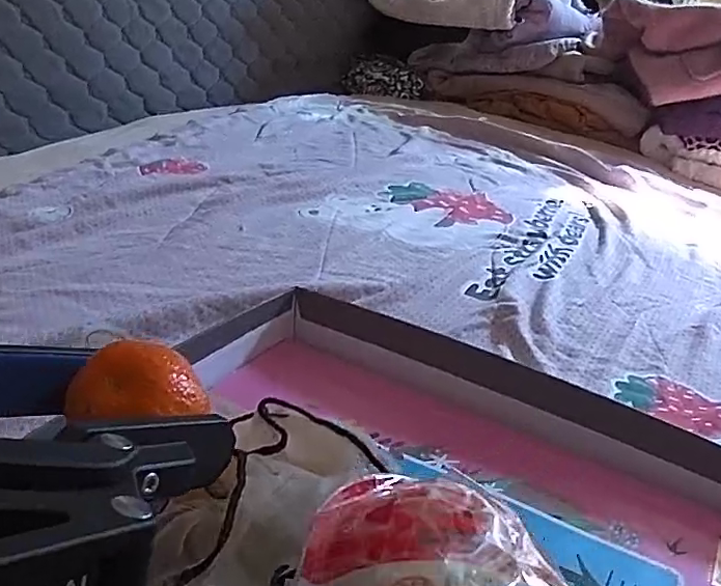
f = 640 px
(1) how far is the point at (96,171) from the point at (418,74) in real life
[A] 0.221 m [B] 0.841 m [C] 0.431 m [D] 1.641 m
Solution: B
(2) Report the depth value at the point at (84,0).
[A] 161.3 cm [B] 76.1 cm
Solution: B
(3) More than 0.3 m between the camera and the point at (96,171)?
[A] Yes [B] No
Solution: A
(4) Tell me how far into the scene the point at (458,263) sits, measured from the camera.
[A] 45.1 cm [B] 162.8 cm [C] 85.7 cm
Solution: A
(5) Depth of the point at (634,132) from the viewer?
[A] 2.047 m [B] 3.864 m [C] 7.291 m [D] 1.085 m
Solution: D
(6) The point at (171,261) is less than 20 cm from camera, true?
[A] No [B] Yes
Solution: A
